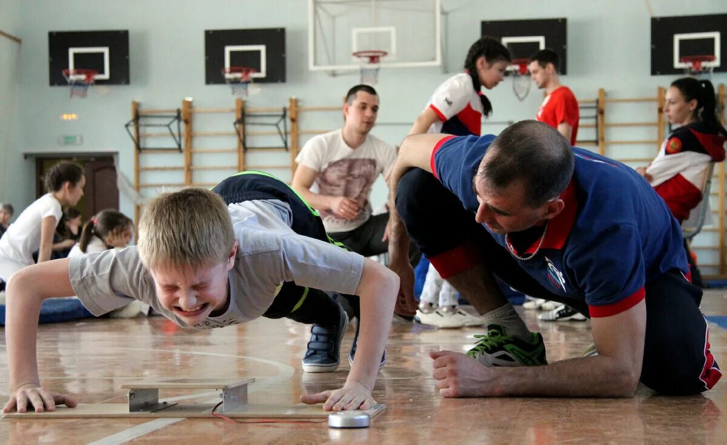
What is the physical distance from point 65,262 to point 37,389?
32 cm

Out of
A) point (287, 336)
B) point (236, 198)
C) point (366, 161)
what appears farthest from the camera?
point (366, 161)

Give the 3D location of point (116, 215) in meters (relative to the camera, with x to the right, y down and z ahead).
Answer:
(-1.93, -0.06, 6.20)

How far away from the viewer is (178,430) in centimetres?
173

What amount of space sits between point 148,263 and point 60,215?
4614 mm

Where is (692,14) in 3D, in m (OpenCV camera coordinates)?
(4.43, -2.81, 10.69)

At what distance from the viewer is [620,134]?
1088 cm

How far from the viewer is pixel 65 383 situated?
2.47 metres

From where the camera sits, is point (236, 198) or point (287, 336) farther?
point (287, 336)

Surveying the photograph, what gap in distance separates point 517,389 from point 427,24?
9202 millimetres

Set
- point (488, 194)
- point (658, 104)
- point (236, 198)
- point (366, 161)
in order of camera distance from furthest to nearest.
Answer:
point (658, 104) → point (366, 161) → point (236, 198) → point (488, 194)

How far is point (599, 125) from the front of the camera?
10.8 m

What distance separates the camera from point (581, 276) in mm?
1955

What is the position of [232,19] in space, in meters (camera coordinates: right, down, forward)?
(-1.89, -2.94, 11.50)

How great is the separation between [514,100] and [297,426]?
9.70 m

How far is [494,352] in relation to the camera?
2432 mm

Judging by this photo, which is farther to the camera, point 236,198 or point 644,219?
point 236,198

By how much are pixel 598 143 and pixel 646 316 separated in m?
9.13

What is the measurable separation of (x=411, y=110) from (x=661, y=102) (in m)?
3.35

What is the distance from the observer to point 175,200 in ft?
6.20

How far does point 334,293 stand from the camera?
357 centimetres

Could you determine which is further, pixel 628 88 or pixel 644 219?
pixel 628 88

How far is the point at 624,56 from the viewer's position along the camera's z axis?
10.9 m
